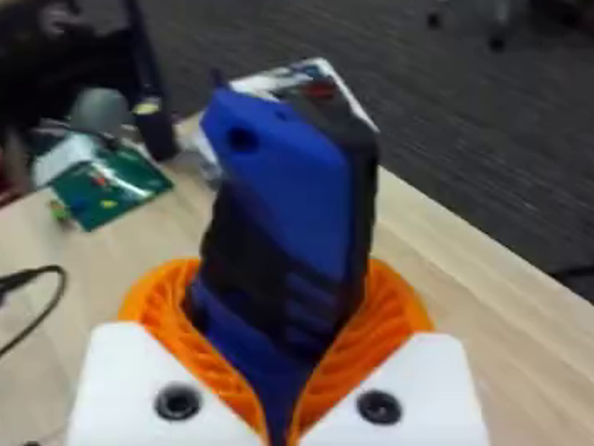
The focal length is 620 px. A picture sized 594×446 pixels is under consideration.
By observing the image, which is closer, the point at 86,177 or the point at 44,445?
the point at 44,445

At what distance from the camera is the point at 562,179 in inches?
90.56

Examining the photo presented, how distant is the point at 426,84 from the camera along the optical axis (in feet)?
9.454

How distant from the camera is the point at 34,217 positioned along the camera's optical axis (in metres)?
1.001

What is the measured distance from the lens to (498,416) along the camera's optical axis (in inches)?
25.97

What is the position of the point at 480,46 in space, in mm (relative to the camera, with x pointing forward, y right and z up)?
(3088, 887, 859)

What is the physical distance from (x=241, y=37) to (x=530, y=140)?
1.740 meters

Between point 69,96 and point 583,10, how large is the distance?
7.832 feet

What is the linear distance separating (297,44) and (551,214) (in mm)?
1743

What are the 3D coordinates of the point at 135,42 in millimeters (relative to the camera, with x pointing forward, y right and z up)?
(2462, -650, 723)

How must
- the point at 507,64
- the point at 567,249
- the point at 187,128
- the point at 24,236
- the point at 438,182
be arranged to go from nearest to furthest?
the point at 24,236
the point at 187,128
the point at 567,249
the point at 438,182
the point at 507,64

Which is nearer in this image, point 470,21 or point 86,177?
point 86,177

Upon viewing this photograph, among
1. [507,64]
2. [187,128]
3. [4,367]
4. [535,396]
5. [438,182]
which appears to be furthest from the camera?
[507,64]

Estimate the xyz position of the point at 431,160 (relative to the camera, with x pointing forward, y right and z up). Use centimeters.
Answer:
(245.8, 52.3, 24.3)

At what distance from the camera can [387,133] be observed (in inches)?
103.51

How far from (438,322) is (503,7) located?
2652 millimetres

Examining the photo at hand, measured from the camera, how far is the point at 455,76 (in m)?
2.902

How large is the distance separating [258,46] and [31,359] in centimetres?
285.3

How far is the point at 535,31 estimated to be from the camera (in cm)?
314.4

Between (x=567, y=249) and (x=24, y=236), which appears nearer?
(x=24, y=236)

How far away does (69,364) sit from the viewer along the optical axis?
769mm

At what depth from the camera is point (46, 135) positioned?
1.251 metres

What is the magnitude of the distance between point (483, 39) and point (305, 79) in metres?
1.727
